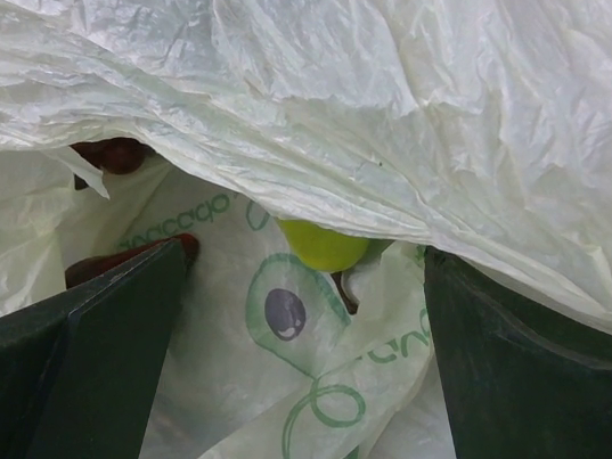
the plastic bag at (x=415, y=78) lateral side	right
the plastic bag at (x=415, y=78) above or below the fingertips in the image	above
